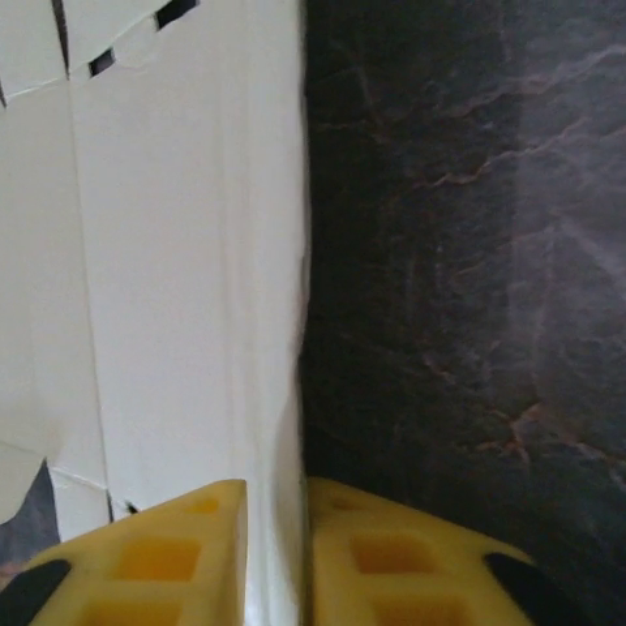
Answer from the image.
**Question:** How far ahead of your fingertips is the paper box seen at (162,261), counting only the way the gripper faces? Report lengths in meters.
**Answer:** About 0.056 m

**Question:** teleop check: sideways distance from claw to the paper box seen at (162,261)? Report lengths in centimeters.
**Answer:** Left: 2.9 cm

